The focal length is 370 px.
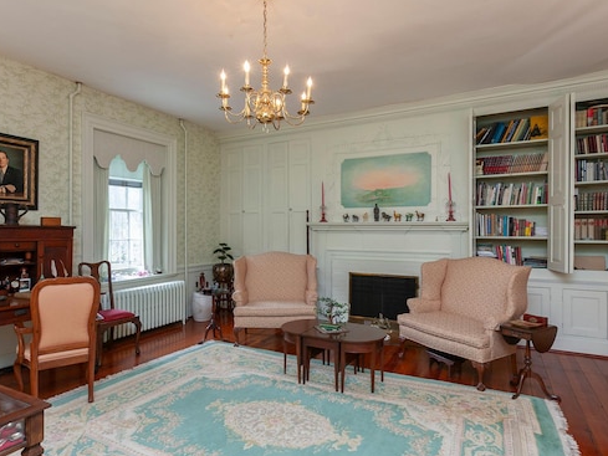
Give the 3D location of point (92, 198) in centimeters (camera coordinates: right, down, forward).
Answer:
(-248, -35, 435)

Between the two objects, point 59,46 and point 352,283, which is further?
point 352,283

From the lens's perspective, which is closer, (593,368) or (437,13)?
(437,13)

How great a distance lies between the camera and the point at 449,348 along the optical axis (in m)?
3.29

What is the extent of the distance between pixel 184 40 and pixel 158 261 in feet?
10.4

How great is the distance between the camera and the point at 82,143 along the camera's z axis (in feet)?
13.9

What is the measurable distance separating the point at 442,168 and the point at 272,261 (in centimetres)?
249

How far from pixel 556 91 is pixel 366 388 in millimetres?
3786

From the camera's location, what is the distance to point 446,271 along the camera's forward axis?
408 cm

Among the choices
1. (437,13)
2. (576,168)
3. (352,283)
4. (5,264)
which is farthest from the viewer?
(352,283)

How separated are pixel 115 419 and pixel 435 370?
107 inches

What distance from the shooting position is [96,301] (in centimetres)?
285

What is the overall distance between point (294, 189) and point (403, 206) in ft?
5.50

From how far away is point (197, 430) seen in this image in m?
2.43

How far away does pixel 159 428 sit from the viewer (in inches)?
96.7

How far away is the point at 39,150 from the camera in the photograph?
3.83 metres

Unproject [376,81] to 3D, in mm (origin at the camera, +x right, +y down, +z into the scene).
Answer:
(796, -1617, 4088)

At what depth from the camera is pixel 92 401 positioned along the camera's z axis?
2.79 m

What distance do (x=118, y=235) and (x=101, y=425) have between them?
9.44 feet

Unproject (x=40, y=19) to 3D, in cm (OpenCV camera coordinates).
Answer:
(-204, -162, 288)

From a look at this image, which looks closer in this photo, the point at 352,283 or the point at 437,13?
the point at 437,13

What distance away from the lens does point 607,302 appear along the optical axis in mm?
3854

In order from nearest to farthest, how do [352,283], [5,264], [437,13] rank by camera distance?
1. [437,13]
2. [5,264]
3. [352,283]
